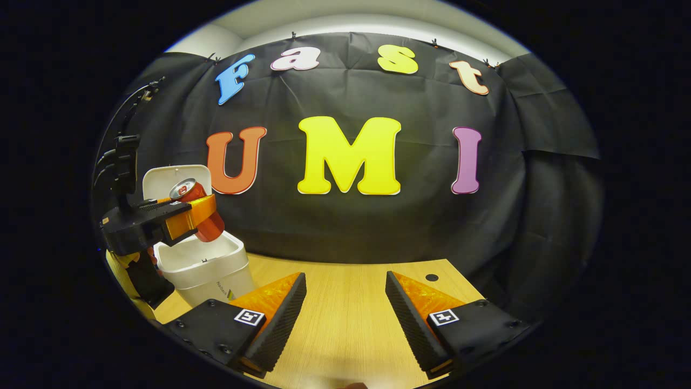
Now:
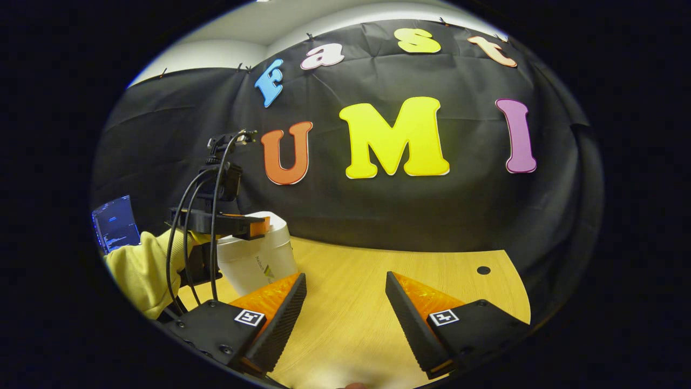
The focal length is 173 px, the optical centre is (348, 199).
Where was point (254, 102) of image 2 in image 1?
[209, 97]
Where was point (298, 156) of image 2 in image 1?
[246, 164]
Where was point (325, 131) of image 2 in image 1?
[280, 140]
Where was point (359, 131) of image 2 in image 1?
[317, 145]
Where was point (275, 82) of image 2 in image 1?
[238, 78]
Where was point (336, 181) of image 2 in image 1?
[284, 194]
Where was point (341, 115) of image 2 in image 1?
[300, 126]
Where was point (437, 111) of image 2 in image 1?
[396, 133]
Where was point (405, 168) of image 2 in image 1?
[358, 187]
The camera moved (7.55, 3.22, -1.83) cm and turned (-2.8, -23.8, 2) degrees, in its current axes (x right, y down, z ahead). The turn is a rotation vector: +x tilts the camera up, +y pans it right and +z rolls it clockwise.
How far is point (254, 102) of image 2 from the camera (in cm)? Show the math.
In image 1: (209, 97)
Lens distortion: too large to triangulate
Depth by eye ≈ 77.0 cm
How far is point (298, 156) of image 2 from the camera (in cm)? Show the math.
In image 1: (246, 164)
Lens distortion: too large to triangulate
Depth by eye ≈ 69.2 cm
